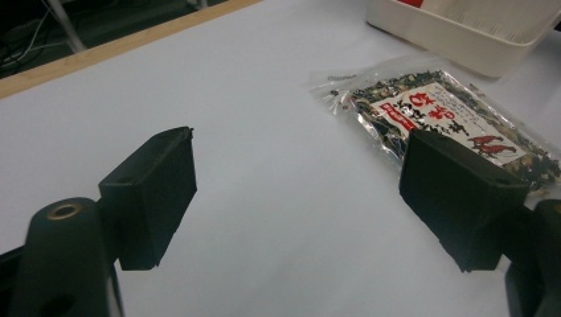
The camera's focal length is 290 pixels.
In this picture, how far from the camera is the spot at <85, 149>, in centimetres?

27.8

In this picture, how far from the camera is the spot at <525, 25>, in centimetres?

40.3

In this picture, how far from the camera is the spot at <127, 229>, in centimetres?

7.2

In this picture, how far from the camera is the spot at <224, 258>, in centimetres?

21.8

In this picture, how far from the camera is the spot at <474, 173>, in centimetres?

7.4

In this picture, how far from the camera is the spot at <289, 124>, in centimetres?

30.6

